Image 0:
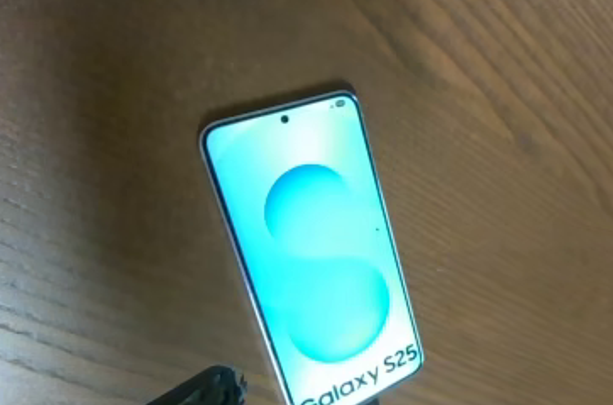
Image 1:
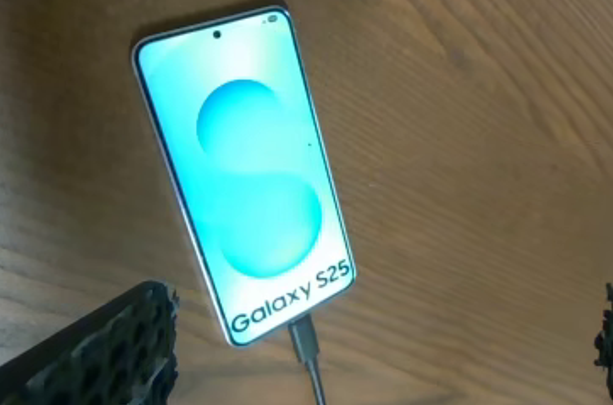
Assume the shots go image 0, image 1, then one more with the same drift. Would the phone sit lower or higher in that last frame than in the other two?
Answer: higher
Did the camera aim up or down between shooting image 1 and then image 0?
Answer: up
